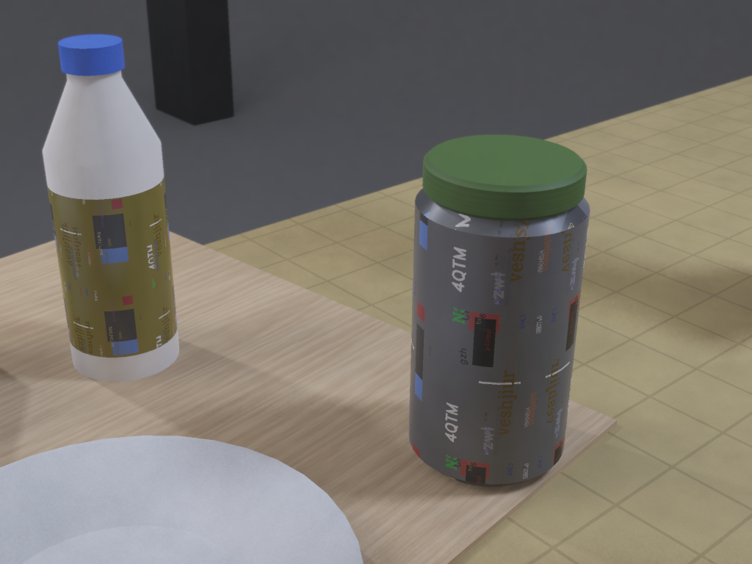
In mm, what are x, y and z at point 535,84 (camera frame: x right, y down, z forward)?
(529, -655, 3359)

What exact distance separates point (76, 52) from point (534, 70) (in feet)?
10.406

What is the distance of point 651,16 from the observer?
14.279ft

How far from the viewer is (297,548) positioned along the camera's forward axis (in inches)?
16.05

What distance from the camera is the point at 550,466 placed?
18.39 inches

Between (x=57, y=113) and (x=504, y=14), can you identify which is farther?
(x=504, y=14)

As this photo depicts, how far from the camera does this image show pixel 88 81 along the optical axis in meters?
0.488

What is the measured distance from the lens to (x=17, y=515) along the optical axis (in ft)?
1.398

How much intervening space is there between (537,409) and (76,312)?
0.810ft

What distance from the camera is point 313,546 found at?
40.5cm

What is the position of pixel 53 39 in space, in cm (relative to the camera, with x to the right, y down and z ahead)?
(-123.1, -92.8, 387.9)

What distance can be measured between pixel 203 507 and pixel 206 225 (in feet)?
6.144

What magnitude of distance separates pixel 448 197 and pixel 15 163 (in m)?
2.429

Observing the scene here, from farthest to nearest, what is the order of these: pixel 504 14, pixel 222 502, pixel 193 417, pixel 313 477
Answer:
pixel 504 14 → pixel 193 417 → pixel 313 477 → pixel 222 502

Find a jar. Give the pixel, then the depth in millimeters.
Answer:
(496,305), 418 millimeters

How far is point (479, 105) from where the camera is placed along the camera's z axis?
3131 millimetres

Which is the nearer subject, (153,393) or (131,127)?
(131,127)

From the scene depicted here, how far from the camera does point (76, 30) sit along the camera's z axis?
158.21 inches
